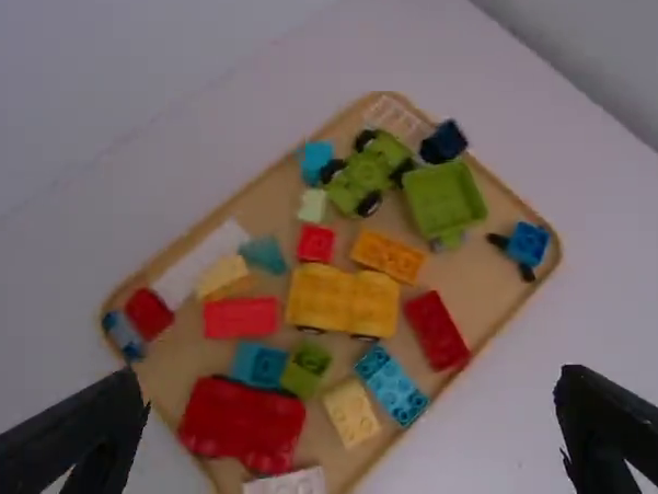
forward TCP travel left to the green wheeled chassis ... 13 inches
fingertips to the orange-yellow brick ... 12 inches
the green wheeled chassis left-right relation to gripper ... right
